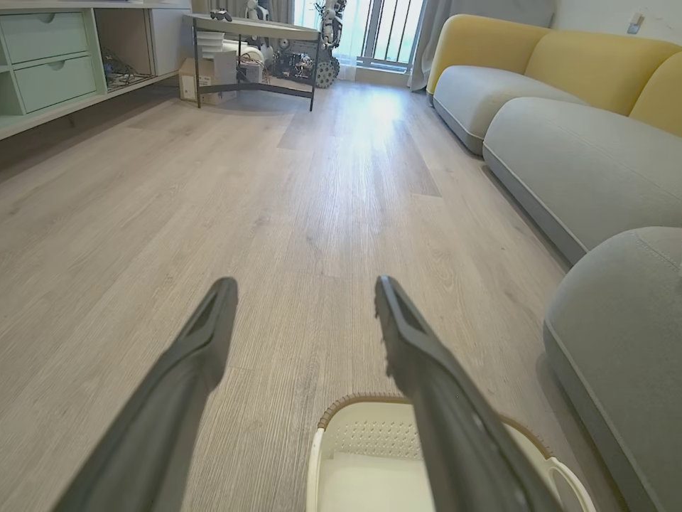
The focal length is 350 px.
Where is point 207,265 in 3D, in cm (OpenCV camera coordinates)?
(-34.1, 2.4, 85.6)

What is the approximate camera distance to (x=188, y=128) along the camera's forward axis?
5.416 feet

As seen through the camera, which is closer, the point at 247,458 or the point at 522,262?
the point at 247,458

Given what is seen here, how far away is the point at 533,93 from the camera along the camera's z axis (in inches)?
66.69

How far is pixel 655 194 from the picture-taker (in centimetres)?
80.2

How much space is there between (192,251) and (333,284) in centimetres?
38.5

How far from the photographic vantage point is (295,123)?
197.2cm

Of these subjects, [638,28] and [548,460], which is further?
[638,28]

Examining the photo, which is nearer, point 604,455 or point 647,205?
point 604,455

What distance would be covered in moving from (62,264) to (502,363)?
1026 mm

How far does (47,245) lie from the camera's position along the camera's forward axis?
82.6 cm

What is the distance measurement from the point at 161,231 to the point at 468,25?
8.481ft

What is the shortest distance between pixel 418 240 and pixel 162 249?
29.40 inches

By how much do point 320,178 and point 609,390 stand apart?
1104 millimetres

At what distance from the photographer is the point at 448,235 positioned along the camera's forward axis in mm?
1160

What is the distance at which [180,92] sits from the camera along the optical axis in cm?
218.4

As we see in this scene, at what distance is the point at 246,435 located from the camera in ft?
1.788

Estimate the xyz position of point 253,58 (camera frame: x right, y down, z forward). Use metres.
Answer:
(-0.665, -1.506, 2.535)

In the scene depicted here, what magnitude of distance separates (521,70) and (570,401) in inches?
100.71

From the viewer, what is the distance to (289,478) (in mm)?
505

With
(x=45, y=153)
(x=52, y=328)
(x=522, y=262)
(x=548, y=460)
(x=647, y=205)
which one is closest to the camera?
(x=548, y=460)

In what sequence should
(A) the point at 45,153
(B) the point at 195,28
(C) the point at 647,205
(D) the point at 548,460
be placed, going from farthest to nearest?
(B) the point at 195,28
(A) the point at 45,153
(C) the point at 647,205
(D) the point at 548,460

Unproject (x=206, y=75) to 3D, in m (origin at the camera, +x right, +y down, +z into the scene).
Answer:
(-0.785, -1.051, 1.918)
